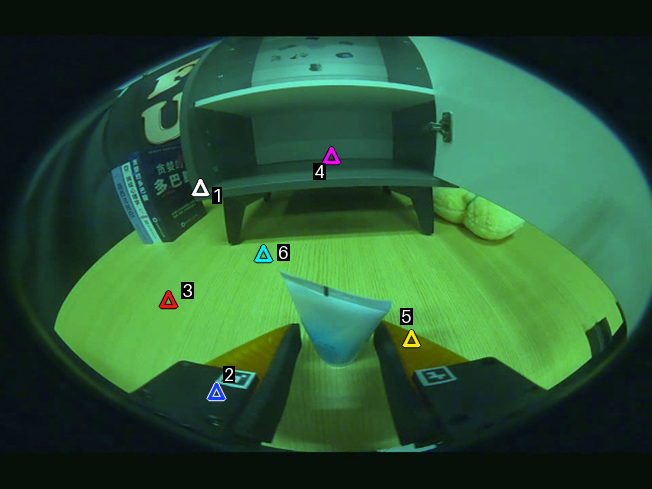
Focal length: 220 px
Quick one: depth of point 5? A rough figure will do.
0.11 metres.
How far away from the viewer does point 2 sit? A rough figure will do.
0.06 metres.
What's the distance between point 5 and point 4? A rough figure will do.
0.42 metres.
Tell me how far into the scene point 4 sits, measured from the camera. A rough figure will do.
0.42 metres.
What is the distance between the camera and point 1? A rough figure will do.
0.25 metres.
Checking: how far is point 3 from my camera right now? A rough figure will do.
0.21 metres.
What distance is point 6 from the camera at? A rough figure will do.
0.28 metres.
